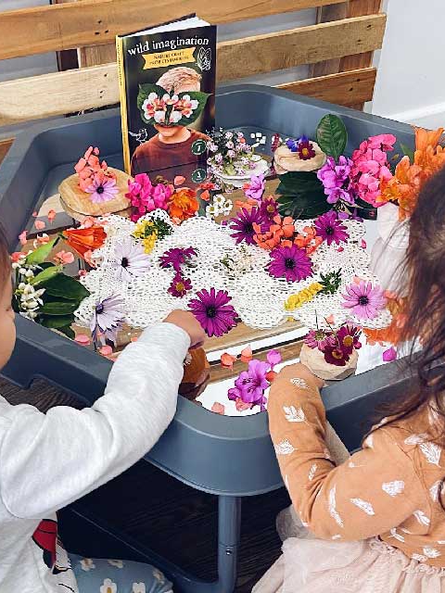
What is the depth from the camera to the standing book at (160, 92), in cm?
123.5
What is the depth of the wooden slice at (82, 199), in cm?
121.0
